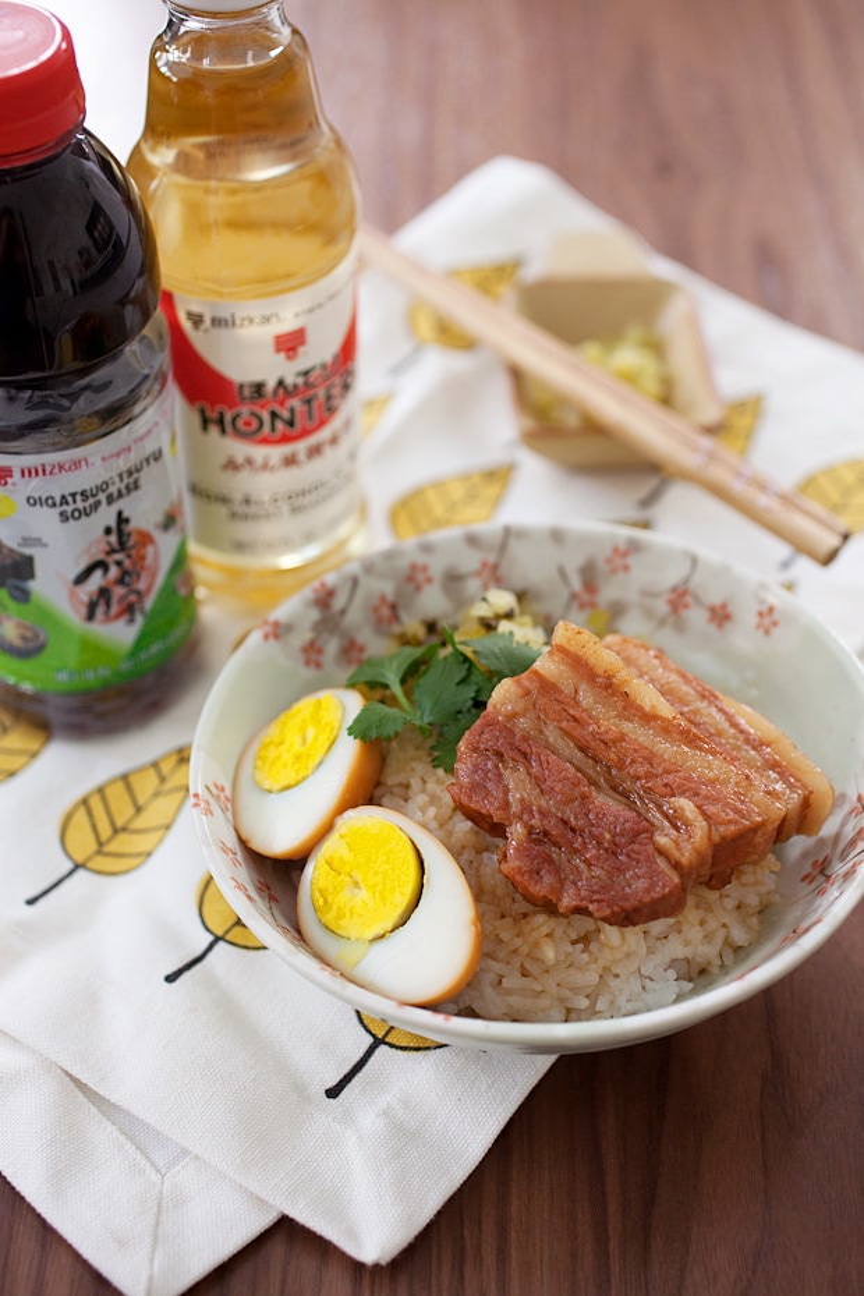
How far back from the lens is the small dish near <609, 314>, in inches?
About 24.8 in
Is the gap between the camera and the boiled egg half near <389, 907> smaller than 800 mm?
Yes
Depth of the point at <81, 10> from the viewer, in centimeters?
About 80.1 cm
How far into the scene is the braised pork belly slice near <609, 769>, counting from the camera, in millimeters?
About 440 mm
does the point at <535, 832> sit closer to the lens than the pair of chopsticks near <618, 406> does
Yes
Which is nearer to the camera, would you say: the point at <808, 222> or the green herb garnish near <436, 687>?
The green herb garnish near <436, 687>
